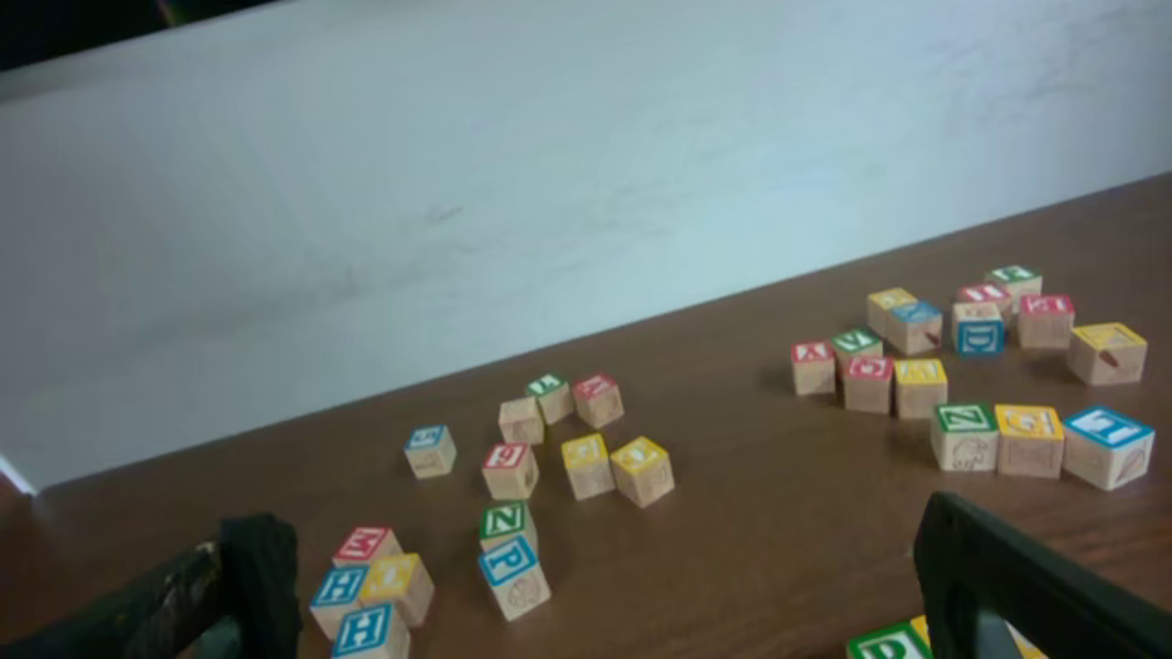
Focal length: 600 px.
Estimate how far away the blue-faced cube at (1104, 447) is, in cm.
34.5
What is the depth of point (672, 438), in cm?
47.0
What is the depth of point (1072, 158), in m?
0.670
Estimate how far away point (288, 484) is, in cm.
53.7
